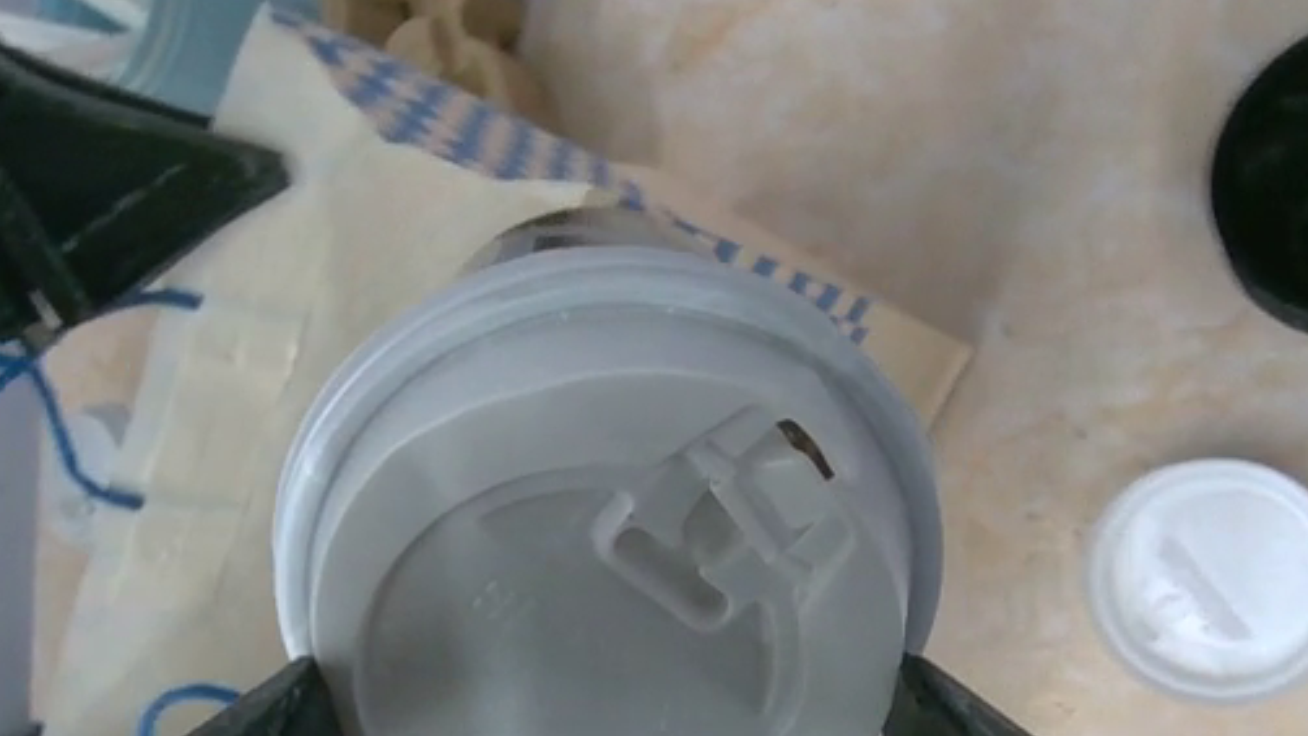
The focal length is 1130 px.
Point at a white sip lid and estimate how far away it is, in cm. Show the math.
Position in the image: (1220, 563)
Edge pixels: (1222, 461), (1222, 700)
Size in pixels = 700 - 461 = 239 px
Actual size ≈ 9.0 cm
Distance = focal length × actual size / size in pixels = 1130 × 9.0 / 239 = 42.6 cm
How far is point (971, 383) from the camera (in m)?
0.503
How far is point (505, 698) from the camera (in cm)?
13.9
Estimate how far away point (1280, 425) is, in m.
0.441
